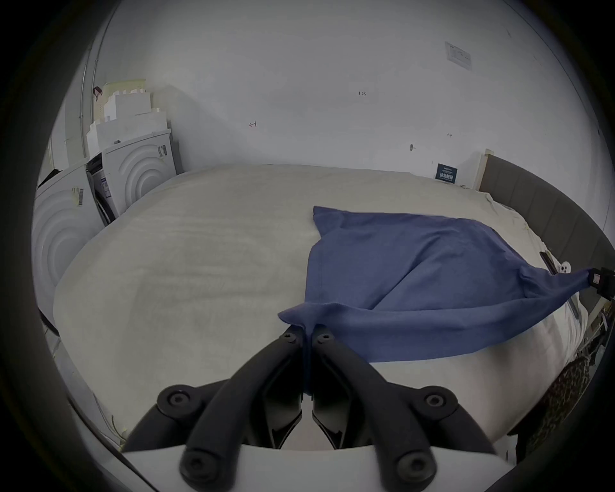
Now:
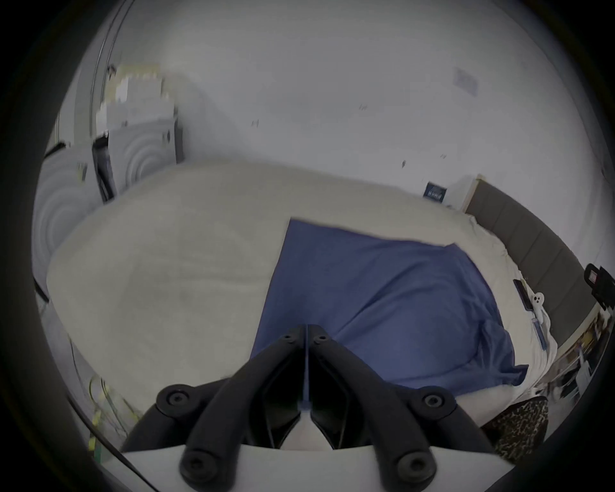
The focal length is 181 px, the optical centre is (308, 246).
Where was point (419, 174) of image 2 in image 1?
[427, 157]
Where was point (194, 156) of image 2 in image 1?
[193, 167]
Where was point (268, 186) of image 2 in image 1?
[277, 184]
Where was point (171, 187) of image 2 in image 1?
[173, 199]
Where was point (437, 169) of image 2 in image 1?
[443, 149]
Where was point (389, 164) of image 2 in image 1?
[396, 150]
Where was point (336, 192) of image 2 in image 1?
[350, 182]
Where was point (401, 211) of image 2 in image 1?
[419, 194]
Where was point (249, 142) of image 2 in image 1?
[249, 145]
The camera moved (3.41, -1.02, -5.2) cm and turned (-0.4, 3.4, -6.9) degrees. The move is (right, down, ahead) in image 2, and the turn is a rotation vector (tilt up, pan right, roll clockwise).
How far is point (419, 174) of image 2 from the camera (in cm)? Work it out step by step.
Match in image 1: (427, 157)
Lens distortion: too large to triangulate
Estimated depth ≈ 100.6 cm
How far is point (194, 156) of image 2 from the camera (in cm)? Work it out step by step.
Match in image 1: (193, 167)
Lens distortion: too large to triangulate
Estimated depth ≈ 110.1 cm
